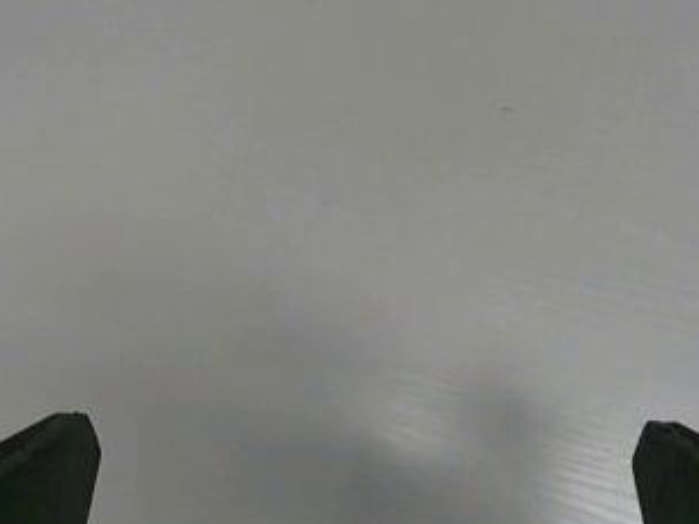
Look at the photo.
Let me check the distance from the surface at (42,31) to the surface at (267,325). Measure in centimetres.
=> About 18.2 centimetres.
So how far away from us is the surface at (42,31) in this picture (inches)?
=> About 17.4 inches.
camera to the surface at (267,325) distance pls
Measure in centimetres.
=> About 40.0 centimetres.
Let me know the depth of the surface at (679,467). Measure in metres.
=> About 0.124 metres.
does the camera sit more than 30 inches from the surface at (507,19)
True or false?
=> False.
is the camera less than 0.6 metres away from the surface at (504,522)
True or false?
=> True.
